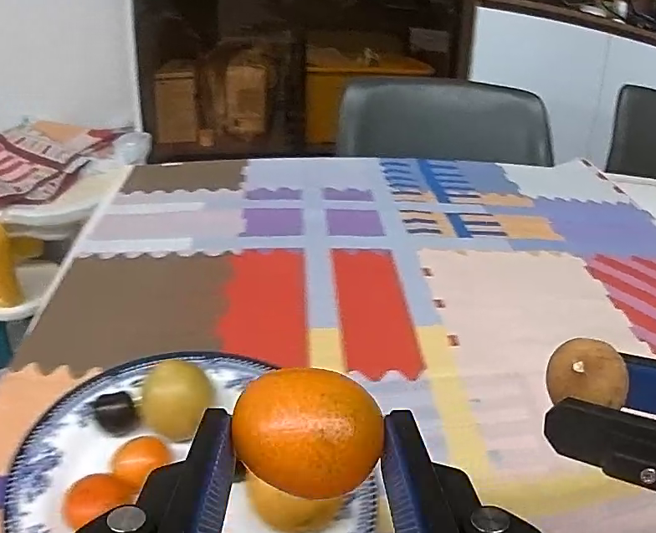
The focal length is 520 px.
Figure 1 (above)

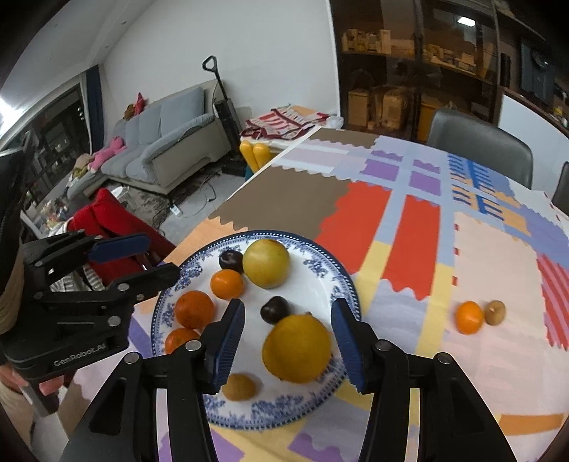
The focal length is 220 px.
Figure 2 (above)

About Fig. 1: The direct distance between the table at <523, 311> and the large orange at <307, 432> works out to 38 cm.
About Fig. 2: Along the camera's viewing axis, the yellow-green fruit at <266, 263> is 21 cm out.
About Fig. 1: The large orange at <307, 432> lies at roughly 11 cm from the camera.
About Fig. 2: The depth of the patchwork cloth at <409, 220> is 28 cm.
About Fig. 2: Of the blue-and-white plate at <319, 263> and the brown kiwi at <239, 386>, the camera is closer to the brown kiwi.
